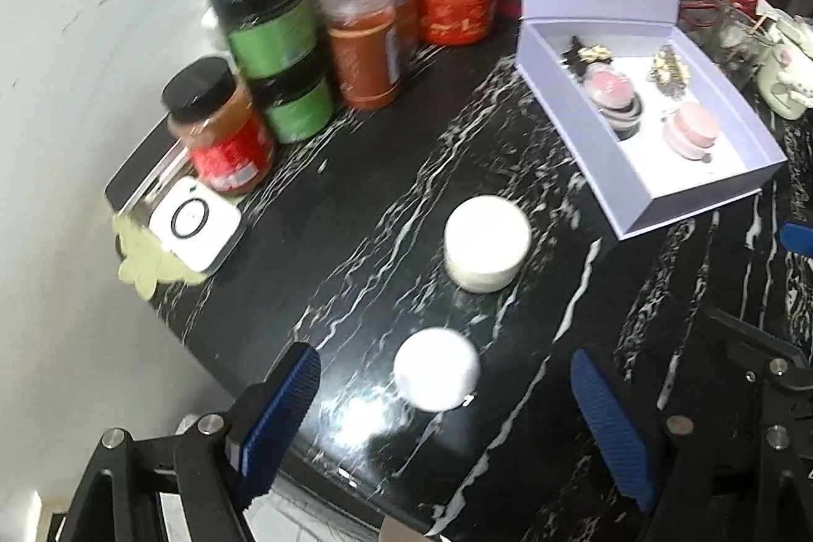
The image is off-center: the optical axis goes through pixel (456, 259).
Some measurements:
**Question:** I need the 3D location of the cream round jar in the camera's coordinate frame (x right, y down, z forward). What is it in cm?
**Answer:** 2.5, 0.2, 23.1

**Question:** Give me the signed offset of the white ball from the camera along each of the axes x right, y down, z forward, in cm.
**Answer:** -0.6, 7.3, 20.6

